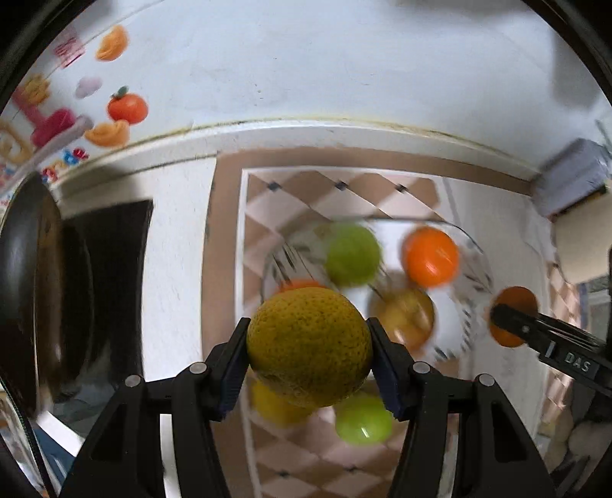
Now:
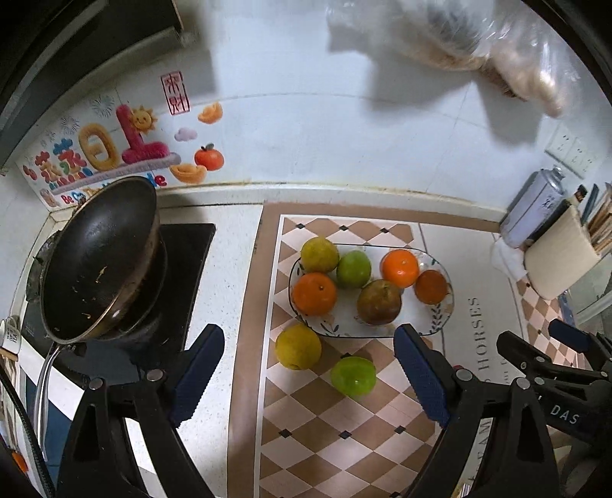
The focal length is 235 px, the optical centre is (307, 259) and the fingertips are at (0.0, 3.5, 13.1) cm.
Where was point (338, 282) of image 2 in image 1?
[335, 275]
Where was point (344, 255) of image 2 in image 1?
[343, 238]
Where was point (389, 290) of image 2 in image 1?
[423, 311]
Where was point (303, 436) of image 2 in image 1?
[304, 474]
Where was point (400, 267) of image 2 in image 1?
[432, 262]
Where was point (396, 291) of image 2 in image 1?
[427, 298]
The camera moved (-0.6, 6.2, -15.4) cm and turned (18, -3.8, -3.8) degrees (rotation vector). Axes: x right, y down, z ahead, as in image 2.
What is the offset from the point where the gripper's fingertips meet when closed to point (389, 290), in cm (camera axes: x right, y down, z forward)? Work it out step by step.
In image 1: (423, 311)
Lens distortion: significant, but it mostly cancels in the depth
With the camera's turn undone = (423, 311) rotated by (-18, 3.8, 3.8) degrees = (454, 412)
Parallax in y = 412 - 290 = 122 px
Pixels from centre = 412 - 259 = 153 px
Depth = (focal length · move down - pixels from centre · move ahead) / parallax = (235 · 6.2 - 153 · (-15.4)) / 122 = (1457 - (-2356.2)) / 122 = 3813.2 / 122 = 31.3 cm
Right of the camera ≈ 11.6 cm
Down from the camera ≈ 4.3 cm
From the fingertips = (right, down, depth) - fingertips = (11.6, 4.3, 31.3) - (0.0, 3.5, 13.1) = (11.6, 0.8, 18.2) cm
Would closing now pinch that exact spot? no
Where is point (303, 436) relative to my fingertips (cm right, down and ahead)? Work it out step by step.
In image 1: (304, 474)
Lens distortion: too large to triangulate
Estimated depth ≈ 25.8 cm
Right of the camera ≈ -0.4 cm
Down from the camera ≈ 24.5 cm
From the fingertips = (right, down, depth) - fingertips = (-0.4, 24.5, 25.8) - (0.0, 3.5, 13.1) = (-0.4, 21.0, 12.7) cm
Would closing now pinch that exact spot? no
